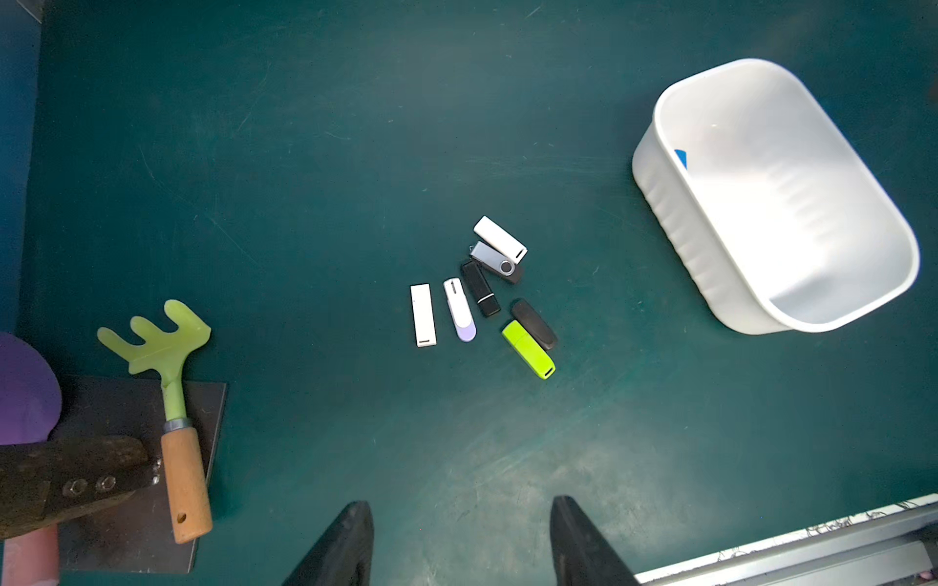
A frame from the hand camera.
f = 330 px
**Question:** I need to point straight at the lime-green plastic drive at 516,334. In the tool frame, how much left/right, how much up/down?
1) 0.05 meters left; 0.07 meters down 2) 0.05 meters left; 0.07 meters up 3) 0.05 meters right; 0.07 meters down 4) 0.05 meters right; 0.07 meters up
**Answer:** 3

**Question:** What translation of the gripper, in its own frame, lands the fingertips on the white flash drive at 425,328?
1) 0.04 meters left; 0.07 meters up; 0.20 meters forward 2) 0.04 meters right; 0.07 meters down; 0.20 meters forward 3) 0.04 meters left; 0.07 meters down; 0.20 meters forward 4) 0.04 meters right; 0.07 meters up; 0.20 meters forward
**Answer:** 3

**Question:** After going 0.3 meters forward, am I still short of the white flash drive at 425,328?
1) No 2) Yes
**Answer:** 1

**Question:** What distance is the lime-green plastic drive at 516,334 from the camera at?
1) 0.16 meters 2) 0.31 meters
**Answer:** 2

